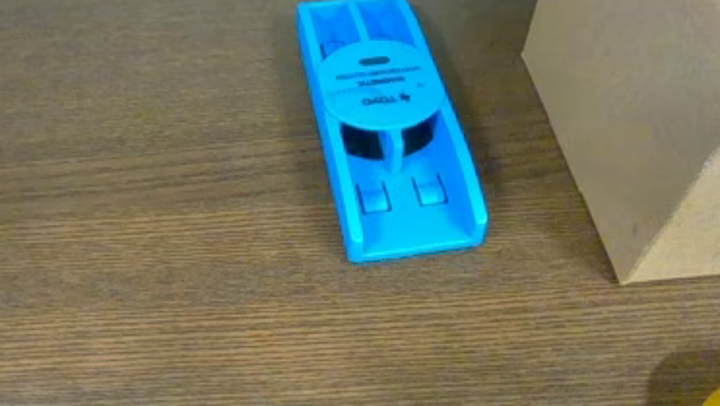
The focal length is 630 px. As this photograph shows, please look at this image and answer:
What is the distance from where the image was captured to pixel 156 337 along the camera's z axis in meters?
0.220

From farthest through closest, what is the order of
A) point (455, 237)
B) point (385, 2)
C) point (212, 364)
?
1. point (385, 2)
2. point (455, 237)
3. point (212, 364)

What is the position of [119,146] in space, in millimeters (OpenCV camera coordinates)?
(-108, -25, 278)

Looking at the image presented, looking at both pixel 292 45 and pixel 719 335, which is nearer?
pixel 719 335

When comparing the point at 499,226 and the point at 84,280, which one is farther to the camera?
the point at 499,226

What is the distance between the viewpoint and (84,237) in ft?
0.809

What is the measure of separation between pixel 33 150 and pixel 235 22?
0.405 ft

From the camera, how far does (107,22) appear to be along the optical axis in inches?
13.14

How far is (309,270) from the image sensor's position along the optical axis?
0.240 meters

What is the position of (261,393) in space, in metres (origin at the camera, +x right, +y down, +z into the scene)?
(-0.034, 0.065, 0.209)

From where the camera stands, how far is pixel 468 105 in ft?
0.985

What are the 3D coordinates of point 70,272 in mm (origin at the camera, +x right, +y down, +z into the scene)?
(-113, 27, 236)

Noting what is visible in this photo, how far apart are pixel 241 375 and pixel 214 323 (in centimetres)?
2.3

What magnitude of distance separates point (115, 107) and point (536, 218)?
19.6cm

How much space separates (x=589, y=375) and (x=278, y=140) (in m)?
0.158

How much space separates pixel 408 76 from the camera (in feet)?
0.884

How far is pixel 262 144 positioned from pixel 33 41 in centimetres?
14.6

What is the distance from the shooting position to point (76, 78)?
1.003 feet

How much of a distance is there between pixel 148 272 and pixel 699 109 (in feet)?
0.632

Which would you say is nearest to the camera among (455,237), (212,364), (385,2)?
(212,364)

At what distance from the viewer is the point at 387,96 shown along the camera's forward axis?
0.262m

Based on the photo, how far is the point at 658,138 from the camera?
0.211 metres

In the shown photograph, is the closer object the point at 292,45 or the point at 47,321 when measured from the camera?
the point at 47,321
